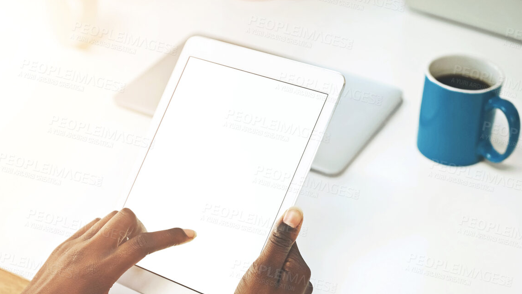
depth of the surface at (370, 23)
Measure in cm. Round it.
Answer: Estimated at 75 cm.
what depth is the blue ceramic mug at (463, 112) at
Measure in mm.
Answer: Depth: 559 mm.
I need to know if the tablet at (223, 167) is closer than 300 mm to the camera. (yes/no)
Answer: No
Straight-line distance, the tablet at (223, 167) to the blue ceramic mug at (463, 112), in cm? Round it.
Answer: It's about 20 cm.
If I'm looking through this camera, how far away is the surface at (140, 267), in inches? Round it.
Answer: 20 in, roughly.
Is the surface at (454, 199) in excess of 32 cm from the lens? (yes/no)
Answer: Yes
